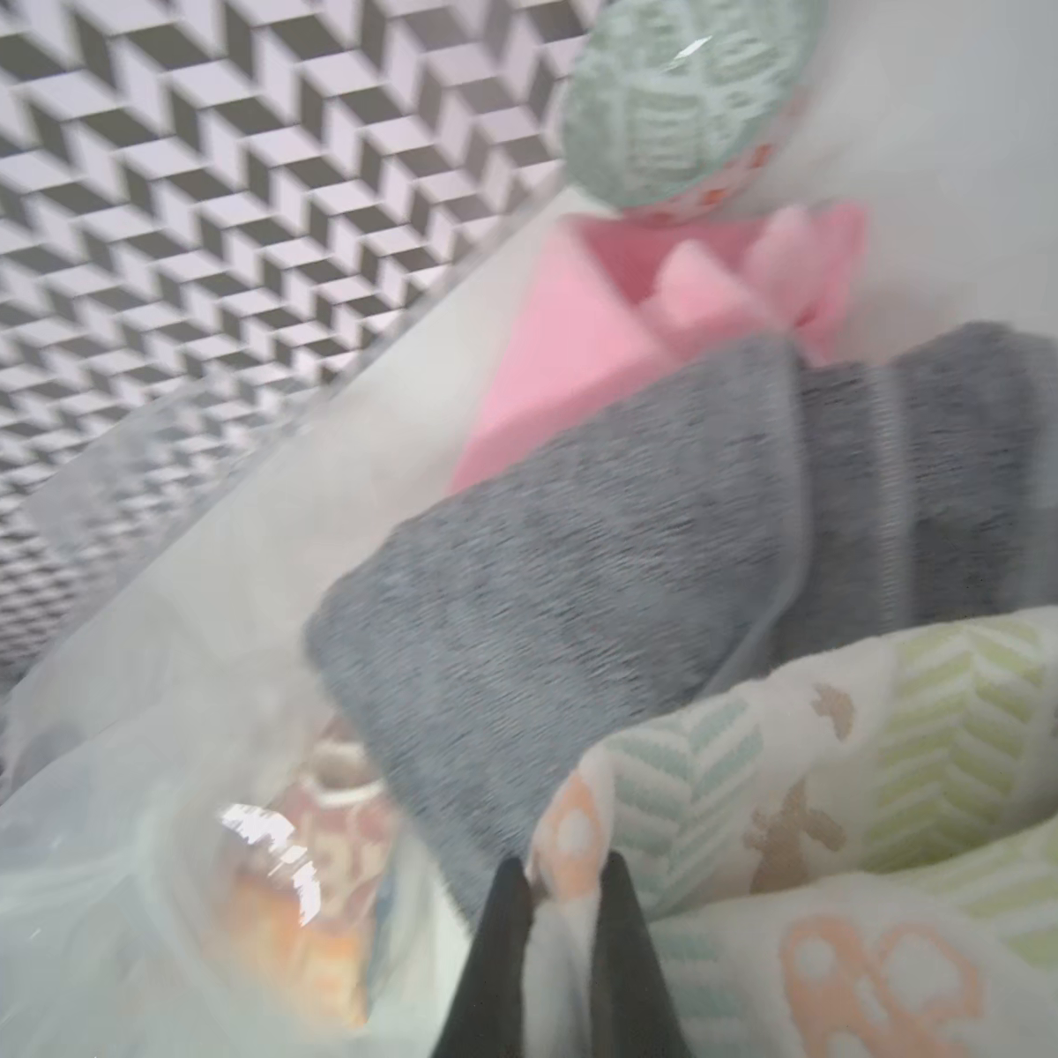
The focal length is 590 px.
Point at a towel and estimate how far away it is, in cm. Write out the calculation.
Pixel: (545, 614)
Opposite edges: (383, 773), (795, 358)
Size in the image = sqrt((795 - 383)^2 + (773 - 358)^2) = 585 px
True size ≈ 16.3 cm
Depth = focal length * true size / size in the image = 590 * 16.3 / 585 = 16.4 cm
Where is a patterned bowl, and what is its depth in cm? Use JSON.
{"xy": [686, 75], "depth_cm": 27.1}
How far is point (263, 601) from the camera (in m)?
0.442
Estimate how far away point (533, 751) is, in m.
0.163
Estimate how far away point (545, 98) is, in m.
0.338
